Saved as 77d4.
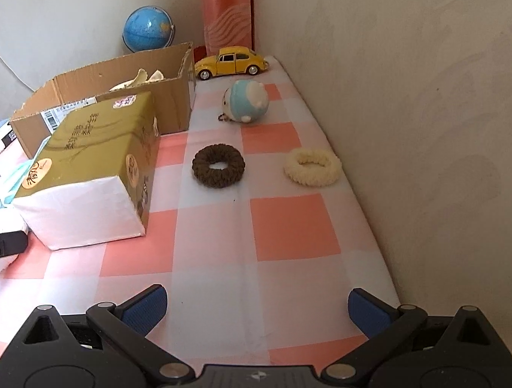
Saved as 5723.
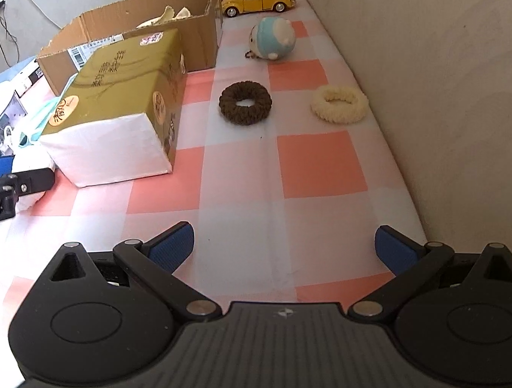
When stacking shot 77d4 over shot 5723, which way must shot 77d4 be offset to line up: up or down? Up
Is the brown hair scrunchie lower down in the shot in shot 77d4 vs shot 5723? Yes
